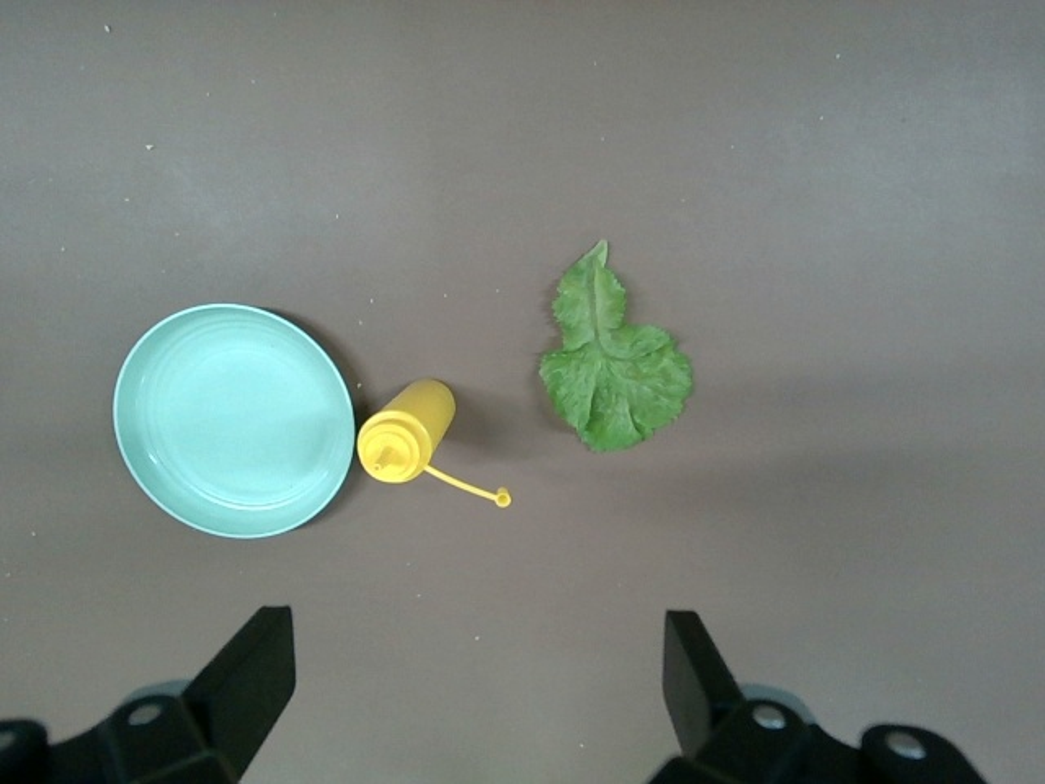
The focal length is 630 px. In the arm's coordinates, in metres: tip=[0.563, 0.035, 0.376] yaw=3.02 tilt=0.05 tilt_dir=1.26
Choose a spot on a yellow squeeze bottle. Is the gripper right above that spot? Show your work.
Yellow squeeze bottle: pixel (400, 436)
Going straight down, the gripper lands at: (514, 391)
Gap right in the image ≈ -0.067 m
Gap up in the image ≈ -0.003 m
Image right, in the arm's axes = (cos(yaw), sin(yaw)) = (cos(3.02), sin(3.02)) = (-0.993, 0.121)
Image up, in the arm's axes = (-sin(yaw), cos(yaw)) = (-0.121, -0.993)
Move = gap right × image right + gap up × image up = -0.067 × (-0.993, 0.121) + (-0.003) × (-0.121, -0.993) = (0.067, -0.005) m
Target = tip + move = (0.563, 0.035) + (0.067, -0.005) = (0.630, 0.030) m
Distance to move = √(0.067² + (-0.005)²) = 0.067 m
Lined up (within 0.02 m)? 0.067 ≥ 0.02, so no
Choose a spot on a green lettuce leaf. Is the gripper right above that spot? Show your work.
Green lettuce leaf: pixel (618, 379)
Going straight down, the gripper lands at: (514, 391)
Gap right in the image ≈ 0.086 m
Gap up in the image ≈ 0.012 m
Image right, in the arm's axes = (cos(yaw), sin(yaw)) = (cos(3.02), sin(3.02)) = (-0.993, 0.121)
Image up, in the arm's axes = (-sin(yaw), cos(yaw)) = (-0.121, -0.993)
Move = gap right × image right + gap up × image up = 0.086 × (-0.993, 0.121) + 0.012 × (-0.121, -0.993) = (-0.087, -0.002) m
Target = tip + move = (0.563, 0.035) + (-0.087, -0.002) = (0.476, 0.033) m
Distance to move = √((-0.087)² + (-0.002)²) = 0.087 m
Lined up (within 0.02 m)? 0.087 ≥ 0.02, so no
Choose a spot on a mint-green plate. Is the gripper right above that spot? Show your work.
Mint-green plate: pixel (234, 420)
Going straight down, the gripper lands at: (514, 391)
Gap right in the image ≈ -0.239 m
Gap up in the image ≈ -0.020 m
Image right, in the arm's axes = (cos(yaw), sin(yaw)) = (cos(3.02), sin(3.02)) = (-0.993, 0.121)
Image up, in the arm's axes = (-sin(yaw), cos(yaw)) = (-0.121, -0.993)
Move = gap right × image right + gap up × image up = -0.239 × (-0.993, 0.121) + (-0.020) × (-0.121, -0.993) = (0.240, -0.009) m
Target = tip + move = (0.563, 0.035) + (0.240, -0.009) = (0.803, 0.026) m
Distance to move = √(0.240² + (-0.009)²) = 0.240 m
Lined up (within 0.02 m)? 0.240 ≥ 0.02, so no
